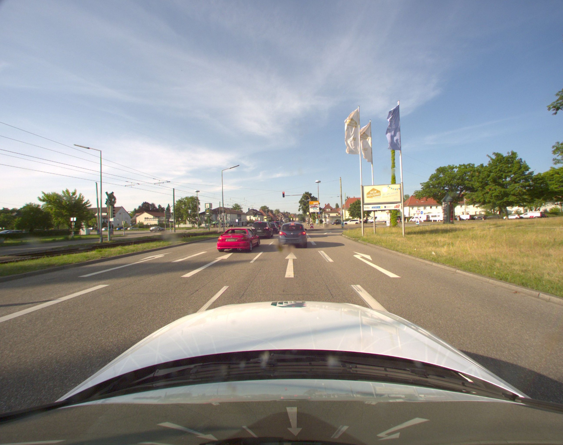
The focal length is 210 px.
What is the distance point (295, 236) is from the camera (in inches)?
474

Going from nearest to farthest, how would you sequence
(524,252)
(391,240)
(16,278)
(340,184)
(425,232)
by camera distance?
(16,278) → (524,252) → (391,240) → (425,232) → (340,184)

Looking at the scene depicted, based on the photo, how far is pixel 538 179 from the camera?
1241 inches

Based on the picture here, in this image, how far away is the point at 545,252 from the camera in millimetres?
8462

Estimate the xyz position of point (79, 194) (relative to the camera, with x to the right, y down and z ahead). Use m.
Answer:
(-48.72, -6.33, 49.81)

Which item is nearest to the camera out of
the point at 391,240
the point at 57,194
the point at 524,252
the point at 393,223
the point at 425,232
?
the point at 524,252

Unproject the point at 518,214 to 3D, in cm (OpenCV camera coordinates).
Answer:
(7611, -217, 6874)

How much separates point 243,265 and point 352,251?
5948 millimetres

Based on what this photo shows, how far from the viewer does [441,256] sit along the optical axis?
8.11 metres

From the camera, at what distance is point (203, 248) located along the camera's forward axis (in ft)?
42.0

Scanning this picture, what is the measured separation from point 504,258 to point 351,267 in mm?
5672

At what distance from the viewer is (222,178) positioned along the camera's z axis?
27847 millimetres

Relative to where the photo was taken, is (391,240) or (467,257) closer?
(467,257)

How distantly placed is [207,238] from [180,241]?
3383 millimetres

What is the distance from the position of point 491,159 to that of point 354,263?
43.6m

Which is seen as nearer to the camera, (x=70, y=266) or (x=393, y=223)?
(x=70, y=266)

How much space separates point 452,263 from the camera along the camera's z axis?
685cm

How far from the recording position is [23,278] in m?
5.99

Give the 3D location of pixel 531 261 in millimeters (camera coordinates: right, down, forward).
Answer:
(8255, 1325, 7074)

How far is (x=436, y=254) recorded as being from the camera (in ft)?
27.5

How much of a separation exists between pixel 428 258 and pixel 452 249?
2540 millimetres

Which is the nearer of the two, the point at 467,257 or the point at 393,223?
the point at 467,257

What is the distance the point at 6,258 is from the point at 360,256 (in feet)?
62.2
